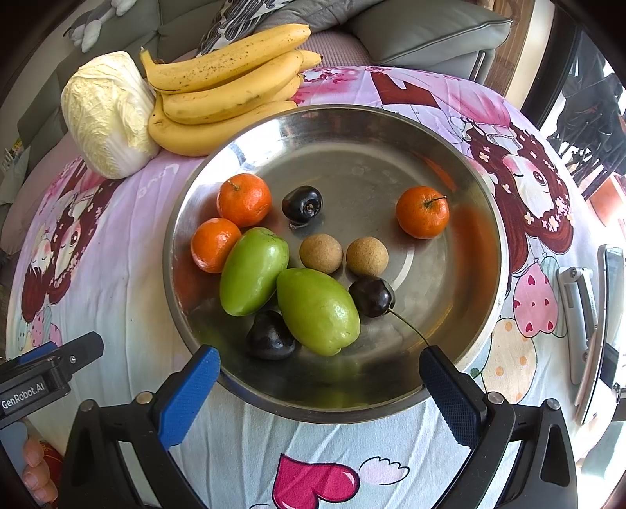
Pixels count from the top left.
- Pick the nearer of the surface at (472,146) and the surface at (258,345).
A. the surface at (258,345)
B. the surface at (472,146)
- A. the surface at (258,345)
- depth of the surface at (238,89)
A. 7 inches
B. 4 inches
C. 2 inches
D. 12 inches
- A. 7 inches
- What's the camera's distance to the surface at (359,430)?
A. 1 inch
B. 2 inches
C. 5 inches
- C. 5 inches
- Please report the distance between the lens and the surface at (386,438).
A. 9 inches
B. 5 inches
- B. 5 inches
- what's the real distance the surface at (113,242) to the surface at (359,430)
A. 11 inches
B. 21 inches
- A. 11 inches
